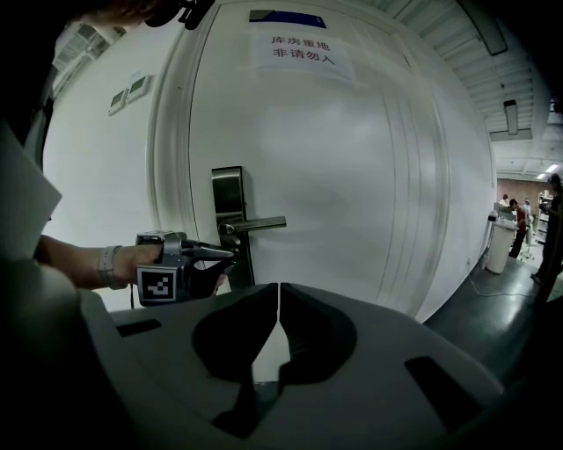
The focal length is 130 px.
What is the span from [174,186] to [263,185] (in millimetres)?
219

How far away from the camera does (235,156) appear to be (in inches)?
11.05

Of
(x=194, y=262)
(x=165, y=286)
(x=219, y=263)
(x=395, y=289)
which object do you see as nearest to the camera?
(x=165, y=286)

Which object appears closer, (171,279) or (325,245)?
(171,279)

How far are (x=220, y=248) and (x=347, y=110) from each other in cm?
47.6

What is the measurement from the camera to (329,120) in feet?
0.930

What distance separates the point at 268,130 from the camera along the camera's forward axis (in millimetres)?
276

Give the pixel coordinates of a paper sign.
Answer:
(301, 50)

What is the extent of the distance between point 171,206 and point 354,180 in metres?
0.470

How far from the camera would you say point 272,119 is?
27.1cm

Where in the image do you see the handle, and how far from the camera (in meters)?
(261,224), 0.251 meters

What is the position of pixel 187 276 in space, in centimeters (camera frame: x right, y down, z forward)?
(-15.5, 9.1, 18.1)

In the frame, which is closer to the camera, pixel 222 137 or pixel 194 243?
pixel 194 243

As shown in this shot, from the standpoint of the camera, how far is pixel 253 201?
0.997ft

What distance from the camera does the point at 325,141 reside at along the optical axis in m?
0.294

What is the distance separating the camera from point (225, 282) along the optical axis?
33.4 centimetres

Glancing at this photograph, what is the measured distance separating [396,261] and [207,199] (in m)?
0.644

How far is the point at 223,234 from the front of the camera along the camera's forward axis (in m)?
0.297

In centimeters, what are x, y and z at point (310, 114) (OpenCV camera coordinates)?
(7.2, -26.8, 27.7)
